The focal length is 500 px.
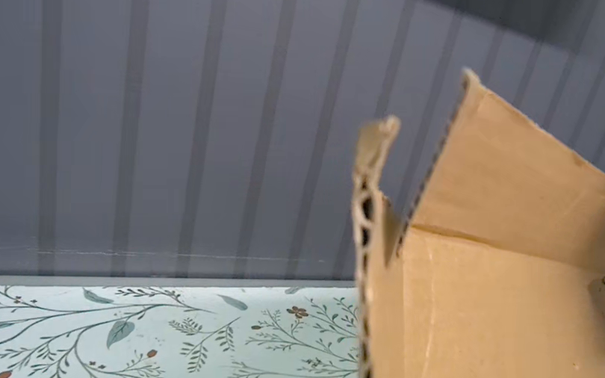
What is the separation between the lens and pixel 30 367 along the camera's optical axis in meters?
0.328

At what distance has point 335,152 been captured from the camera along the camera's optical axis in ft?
1.679

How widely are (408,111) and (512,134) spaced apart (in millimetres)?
374

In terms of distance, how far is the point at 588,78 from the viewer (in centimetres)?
58.6

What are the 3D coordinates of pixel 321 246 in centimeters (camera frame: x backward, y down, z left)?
(-54.6, 6.1, -2.4)

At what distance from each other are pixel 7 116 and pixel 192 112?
13.3 centimetres

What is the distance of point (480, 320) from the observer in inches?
6.51

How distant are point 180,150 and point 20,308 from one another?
0.552 ft

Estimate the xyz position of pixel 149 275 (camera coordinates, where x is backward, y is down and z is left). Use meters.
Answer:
(-0.493, 0.080, 0.142)

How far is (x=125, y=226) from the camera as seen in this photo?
470 mm

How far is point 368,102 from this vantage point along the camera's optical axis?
1.653ft

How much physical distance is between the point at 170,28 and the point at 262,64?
0.254 ft

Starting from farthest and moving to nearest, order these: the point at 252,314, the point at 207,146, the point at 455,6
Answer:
the point at 455,6
the point at 207,146
the point at 252,314

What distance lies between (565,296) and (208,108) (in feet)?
1.086

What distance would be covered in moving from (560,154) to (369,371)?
0.425ft

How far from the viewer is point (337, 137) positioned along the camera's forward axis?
0.506m

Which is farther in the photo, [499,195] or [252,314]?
[252,314]

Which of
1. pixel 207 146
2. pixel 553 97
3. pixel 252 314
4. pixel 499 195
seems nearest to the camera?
pixel 499 195

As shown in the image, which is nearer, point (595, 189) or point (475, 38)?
point (595, 189)

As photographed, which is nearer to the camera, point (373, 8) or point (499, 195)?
point (499, 195)

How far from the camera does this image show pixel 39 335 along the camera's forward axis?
35.7 cm

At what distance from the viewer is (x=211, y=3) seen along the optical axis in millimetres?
430

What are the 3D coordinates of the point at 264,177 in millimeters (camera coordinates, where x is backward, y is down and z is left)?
(-496, -7, 34)
